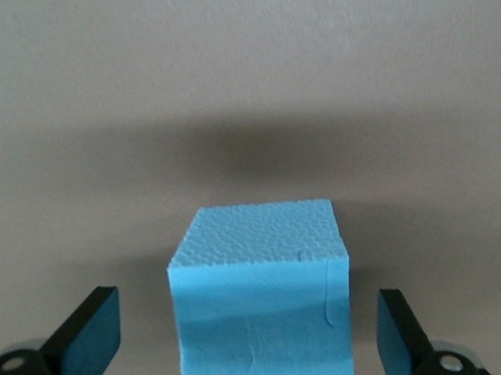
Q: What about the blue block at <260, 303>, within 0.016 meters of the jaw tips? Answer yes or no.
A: no
